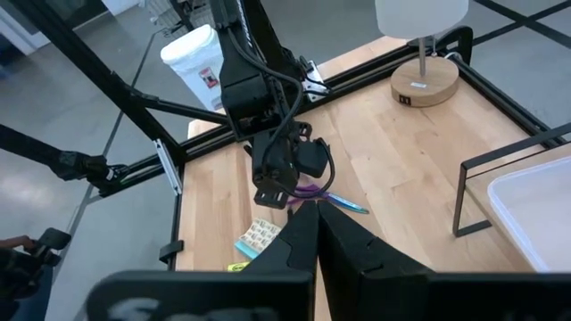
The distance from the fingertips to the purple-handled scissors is 44 cm.
